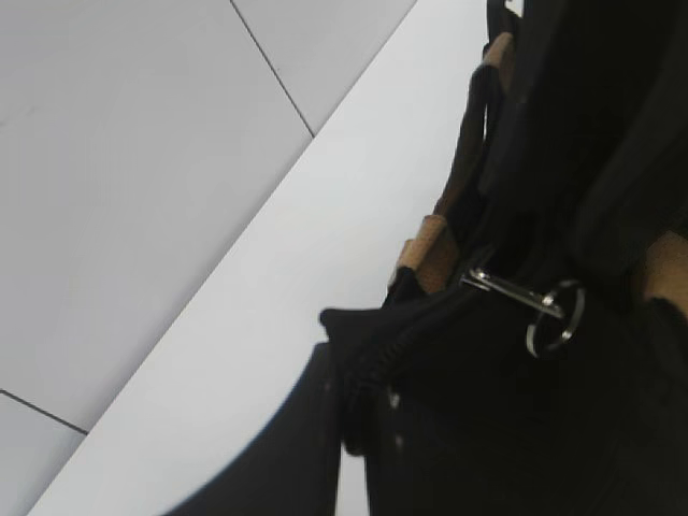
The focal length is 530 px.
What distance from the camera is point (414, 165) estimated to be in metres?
0.480

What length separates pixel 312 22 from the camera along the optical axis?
0.568 m

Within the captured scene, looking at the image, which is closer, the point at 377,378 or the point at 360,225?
the point at 377,378

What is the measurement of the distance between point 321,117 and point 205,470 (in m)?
0.385

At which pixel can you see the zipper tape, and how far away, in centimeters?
[360, 376], 10.0 centimeters

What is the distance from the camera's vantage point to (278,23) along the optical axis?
538mm

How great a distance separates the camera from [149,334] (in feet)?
1.631

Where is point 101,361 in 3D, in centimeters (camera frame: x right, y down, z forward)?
(-21.7, 10.5, 46.9)

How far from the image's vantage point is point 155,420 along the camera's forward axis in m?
0.420

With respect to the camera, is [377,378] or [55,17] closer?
[377,378]

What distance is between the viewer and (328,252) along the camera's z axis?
456mm

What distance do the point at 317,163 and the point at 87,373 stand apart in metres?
0.287

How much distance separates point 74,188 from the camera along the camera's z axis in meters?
0.423

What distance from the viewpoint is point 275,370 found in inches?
15.60

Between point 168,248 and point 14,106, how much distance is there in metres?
0.172

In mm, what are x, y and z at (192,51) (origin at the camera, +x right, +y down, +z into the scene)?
(-137, -170, 472)

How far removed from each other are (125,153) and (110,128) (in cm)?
2.4
